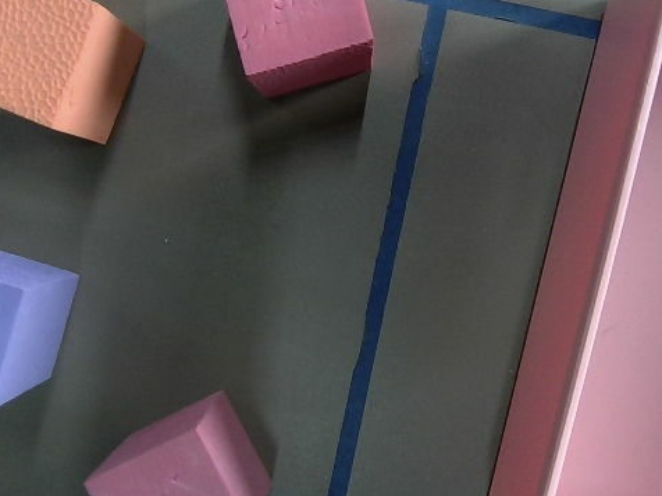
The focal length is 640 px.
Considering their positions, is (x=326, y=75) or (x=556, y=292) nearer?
(x=556, y=292)

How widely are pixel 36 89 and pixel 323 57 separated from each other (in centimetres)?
12.8

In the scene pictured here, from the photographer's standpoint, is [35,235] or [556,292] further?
[35,235]

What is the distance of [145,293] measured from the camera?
356 mm

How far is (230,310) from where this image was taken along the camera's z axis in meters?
0.35

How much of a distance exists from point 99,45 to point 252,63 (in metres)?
0.07

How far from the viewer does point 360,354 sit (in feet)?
1.16

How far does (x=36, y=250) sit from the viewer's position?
358 millimetres

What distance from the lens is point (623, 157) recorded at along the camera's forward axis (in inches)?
9.76

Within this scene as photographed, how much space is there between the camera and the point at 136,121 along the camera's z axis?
351 mm

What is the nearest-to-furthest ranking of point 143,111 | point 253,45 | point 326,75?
1. point 253,45
2. point 326,75
3. point 143,111

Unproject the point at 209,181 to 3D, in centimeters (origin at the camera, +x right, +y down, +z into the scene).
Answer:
(-6.5, -3.6, 35.1)

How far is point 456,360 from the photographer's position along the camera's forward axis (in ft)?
1.15

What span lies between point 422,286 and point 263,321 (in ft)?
0.29

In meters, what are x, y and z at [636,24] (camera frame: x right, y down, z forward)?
(0.131, -0.096, 0.269)

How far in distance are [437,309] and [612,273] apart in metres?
0.10

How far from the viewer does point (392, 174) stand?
34.6cm

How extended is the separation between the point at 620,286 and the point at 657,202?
0.05 m

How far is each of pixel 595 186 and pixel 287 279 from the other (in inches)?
6.50

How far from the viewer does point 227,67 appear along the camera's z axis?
1.138 ft

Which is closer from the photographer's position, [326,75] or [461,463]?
[326,75]

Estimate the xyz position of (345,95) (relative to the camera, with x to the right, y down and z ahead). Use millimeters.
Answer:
(8, -82, 345)

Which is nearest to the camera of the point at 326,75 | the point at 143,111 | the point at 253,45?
the point at 253,45
